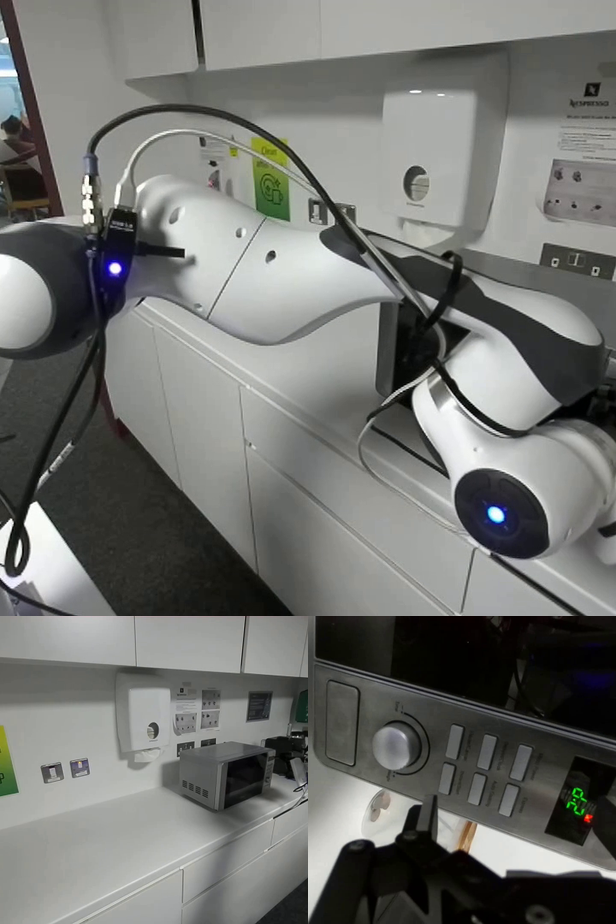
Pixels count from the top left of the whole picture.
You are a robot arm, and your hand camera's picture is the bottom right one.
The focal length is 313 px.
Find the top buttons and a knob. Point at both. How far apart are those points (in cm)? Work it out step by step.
Top buttons: at (522, 762), depth ≈ 19.4 cm
Knob: at (395, 745), depth ≈ 21.1 cm
Gap in the image plane ≈ 8.3 cm
Depth gap = 21.1 - 19.4 = 1.7 cm
Total distance = √(gap in the image plane² + depth gap²) = √(8.3² + 1.7²) = 8.5 cm
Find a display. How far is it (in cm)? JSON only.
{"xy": [577, 800], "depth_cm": 19.2}
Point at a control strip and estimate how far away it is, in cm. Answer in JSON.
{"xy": [501, 775], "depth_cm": 20.3}
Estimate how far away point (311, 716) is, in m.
0.263
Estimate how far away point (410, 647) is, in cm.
19.9
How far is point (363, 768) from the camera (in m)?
0.244
